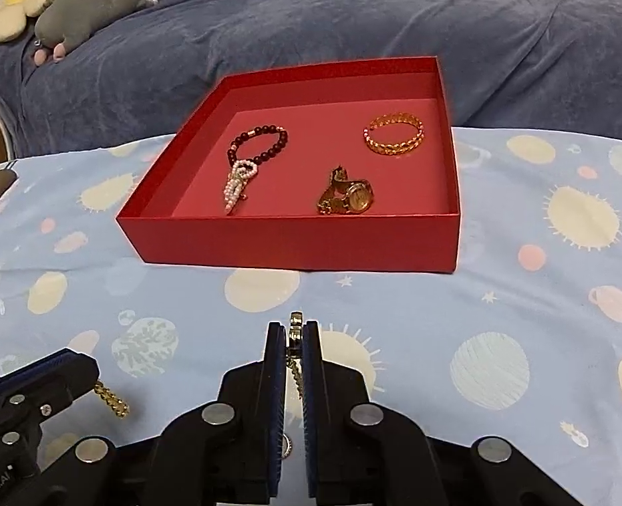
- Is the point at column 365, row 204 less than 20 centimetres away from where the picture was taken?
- No.
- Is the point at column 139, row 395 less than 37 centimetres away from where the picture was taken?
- Yes.
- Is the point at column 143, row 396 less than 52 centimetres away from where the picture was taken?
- Yes.
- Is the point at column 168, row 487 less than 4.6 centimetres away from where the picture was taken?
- No.
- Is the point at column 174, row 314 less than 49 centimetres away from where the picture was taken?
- Yes.
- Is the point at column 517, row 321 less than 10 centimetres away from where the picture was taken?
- No.
